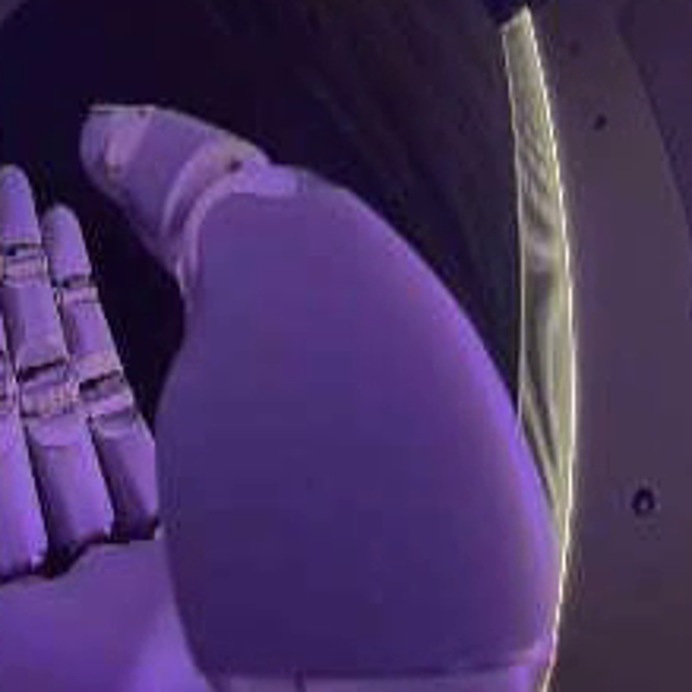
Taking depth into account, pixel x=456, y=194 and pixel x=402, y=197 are 0.42 metres apart.
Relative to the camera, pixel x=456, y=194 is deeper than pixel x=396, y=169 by 0.34 metres.
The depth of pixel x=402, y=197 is 1.22 metres.
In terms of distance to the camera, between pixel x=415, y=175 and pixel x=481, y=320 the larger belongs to pixel x=481, y=320.
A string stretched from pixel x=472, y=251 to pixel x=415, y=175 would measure 0.43 metres.
